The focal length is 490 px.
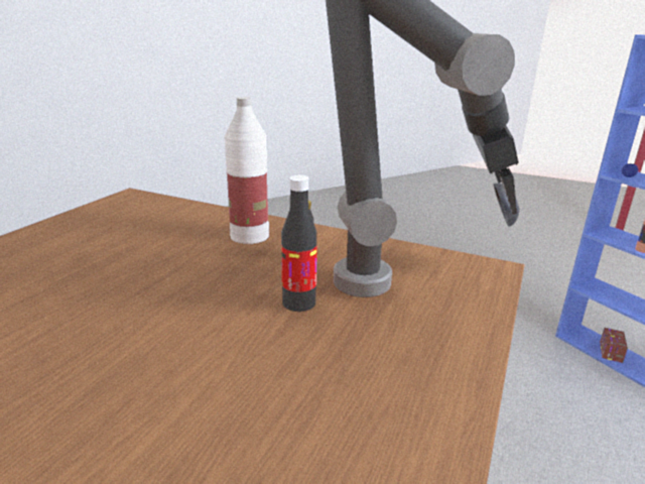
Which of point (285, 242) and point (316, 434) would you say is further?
point (285, 242)

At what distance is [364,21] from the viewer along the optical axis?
2.341 feet

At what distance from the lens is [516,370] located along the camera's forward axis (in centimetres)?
216.9

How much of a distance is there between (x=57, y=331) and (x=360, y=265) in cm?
51.3

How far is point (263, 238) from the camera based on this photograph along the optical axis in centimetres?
110.6

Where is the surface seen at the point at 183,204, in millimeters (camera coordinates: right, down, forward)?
(-375, -102, 1314)

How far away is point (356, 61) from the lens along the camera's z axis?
73.0cm

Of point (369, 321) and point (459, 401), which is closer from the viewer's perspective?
point (459, 401)

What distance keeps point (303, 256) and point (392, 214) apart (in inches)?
6.76

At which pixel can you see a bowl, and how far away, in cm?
(506, 205), 90.0 cm

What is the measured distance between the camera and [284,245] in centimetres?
79.9

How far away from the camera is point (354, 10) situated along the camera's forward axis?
2.298 feet

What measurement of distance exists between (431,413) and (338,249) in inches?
19.76

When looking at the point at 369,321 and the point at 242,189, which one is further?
the point at 242,189

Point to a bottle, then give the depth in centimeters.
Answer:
[246, 175], 102.7 centimeters

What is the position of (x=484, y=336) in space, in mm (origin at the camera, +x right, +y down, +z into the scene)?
(262, 152, 785)

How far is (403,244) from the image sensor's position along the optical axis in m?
1.104

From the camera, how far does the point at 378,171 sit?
822mm

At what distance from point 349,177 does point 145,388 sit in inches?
17.73
